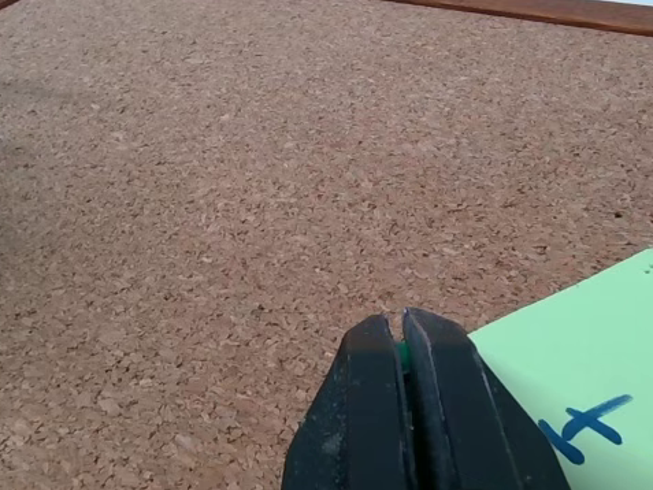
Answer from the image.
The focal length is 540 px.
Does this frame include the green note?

Yep.

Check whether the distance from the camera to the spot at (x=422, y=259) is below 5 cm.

Nope.

